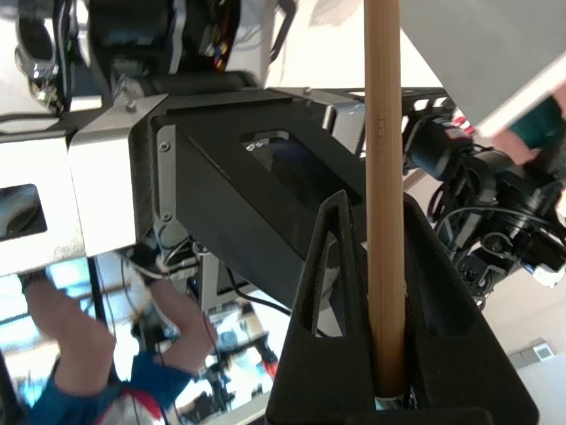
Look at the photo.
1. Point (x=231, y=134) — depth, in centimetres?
43.1 cm
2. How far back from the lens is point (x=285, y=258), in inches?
13.0 in
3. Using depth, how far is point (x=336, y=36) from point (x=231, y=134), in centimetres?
94.2 cm
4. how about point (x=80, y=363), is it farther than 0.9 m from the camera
yes
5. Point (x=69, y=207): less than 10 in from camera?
no
